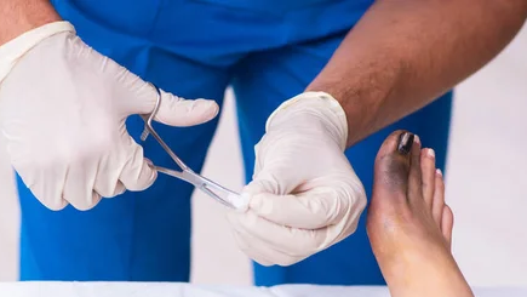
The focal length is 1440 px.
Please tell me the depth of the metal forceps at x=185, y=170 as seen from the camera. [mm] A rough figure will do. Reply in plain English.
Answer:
Looking through the camera, the metal forceps at x=185, y=170 is about 1215 mm away.
